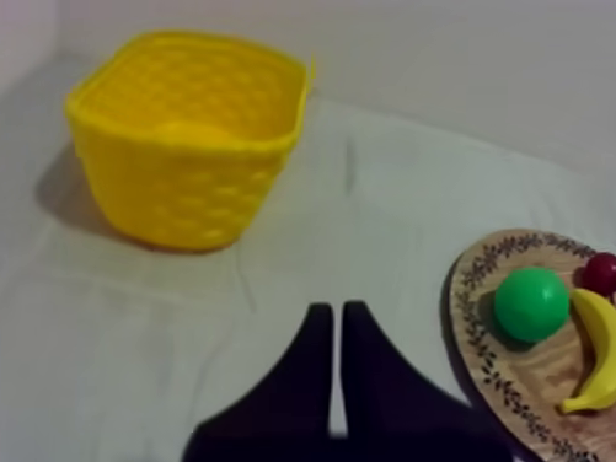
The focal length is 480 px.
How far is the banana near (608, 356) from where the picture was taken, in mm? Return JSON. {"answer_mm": 357}
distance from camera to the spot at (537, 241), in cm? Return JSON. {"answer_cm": 51.1}
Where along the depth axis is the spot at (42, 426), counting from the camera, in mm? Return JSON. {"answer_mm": 253}
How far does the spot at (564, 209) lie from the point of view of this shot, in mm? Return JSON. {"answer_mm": 611}
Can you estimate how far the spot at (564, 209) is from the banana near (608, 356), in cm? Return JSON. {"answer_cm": 30.9}
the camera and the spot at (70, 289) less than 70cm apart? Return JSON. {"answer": true}
